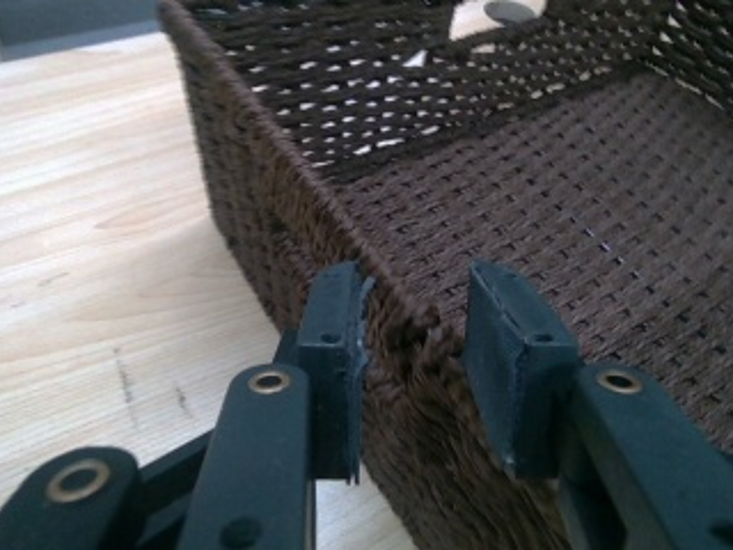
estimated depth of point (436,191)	296 mm
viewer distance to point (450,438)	120 mm
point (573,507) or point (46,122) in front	point (573,507)
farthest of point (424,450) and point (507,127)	point (507,127)
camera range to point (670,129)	352 mm
